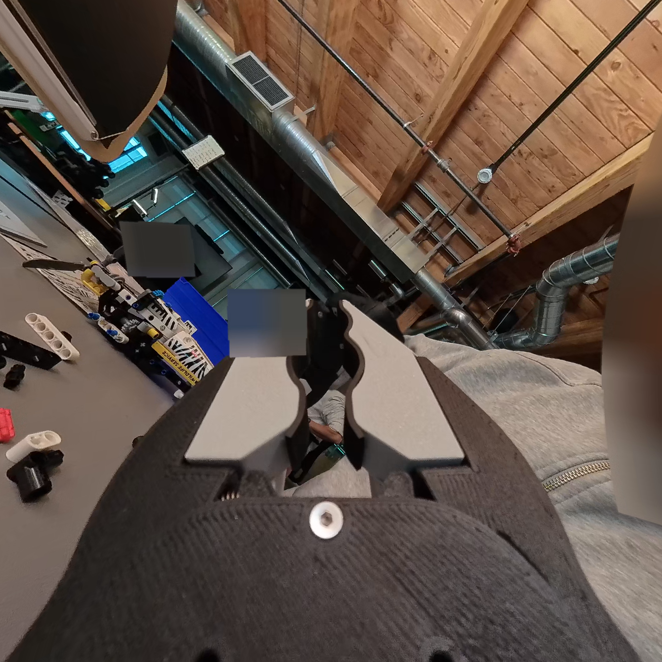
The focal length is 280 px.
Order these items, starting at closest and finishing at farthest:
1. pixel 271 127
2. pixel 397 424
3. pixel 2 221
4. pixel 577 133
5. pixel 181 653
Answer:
pixel 181 653 → pixel 397 424 → pixel 2 221 → pixel 577 133 → pixel 271 127

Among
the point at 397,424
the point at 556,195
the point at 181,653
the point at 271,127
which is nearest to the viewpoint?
the point at 181,653

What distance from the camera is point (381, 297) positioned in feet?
15.477

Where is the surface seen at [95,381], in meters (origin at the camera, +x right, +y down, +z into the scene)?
(-0.165, 0.036, 0.195)

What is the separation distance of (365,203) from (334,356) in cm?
309.5

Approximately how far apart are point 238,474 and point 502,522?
0.055 meters

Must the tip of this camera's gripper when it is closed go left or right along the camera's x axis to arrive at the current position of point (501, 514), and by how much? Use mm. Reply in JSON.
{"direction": "right", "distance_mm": 33}

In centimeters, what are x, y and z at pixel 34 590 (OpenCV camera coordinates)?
(-8.5, 7.5, 8.0)

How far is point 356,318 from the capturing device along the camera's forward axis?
0.117m

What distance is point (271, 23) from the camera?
3.142 m

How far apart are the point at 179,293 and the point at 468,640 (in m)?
0.762

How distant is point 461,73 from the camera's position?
188.7cm

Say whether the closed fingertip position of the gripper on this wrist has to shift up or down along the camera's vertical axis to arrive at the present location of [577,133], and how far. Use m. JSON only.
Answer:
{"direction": "up", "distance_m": 1.386}

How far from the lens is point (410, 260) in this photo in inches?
117.81

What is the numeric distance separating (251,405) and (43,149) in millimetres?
3169

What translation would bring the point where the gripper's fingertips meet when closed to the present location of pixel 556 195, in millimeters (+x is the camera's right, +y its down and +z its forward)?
(1876, -1110, 2156)

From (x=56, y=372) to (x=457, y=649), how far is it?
22.4cm

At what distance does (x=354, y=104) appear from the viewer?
3070 mm

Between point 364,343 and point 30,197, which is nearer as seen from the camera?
point 364,343

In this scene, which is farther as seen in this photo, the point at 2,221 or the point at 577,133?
the point at 577,133

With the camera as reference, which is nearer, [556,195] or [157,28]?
[157,28]

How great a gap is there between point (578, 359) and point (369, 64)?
344.9 centimetres

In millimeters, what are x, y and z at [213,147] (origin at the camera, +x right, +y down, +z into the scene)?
(-1125, -1763, 2662)

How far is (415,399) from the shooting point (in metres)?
0.079

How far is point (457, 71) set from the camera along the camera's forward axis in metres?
1.895

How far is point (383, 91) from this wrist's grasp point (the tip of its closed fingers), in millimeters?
3523

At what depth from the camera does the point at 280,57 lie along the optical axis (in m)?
3.360
